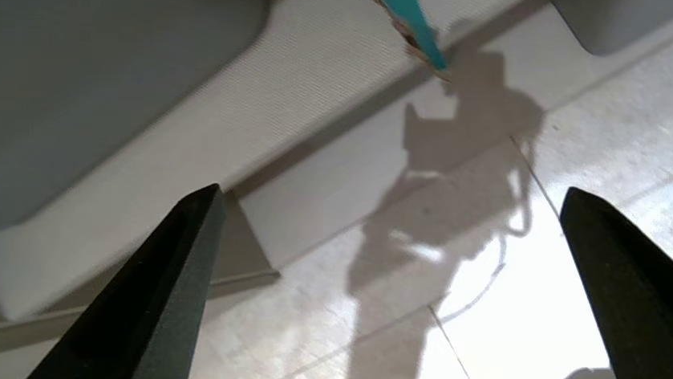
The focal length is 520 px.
does the spot at <379, 22> sit further than 14 cm away from the lens
Answer yes or no.
Answer: Yes
does the spot at <618, 70> sit further than 30 cm away from the lens
Answer yes or no.
Answer: Yes
does the spot at <310, 42> sit further than 20 cm away from the lens
Answer yes or no.
Answer: Yes
does the spot at <669, 112> sit further than 40 cm away from the lens
Answer yes or no.
Answer: Yes
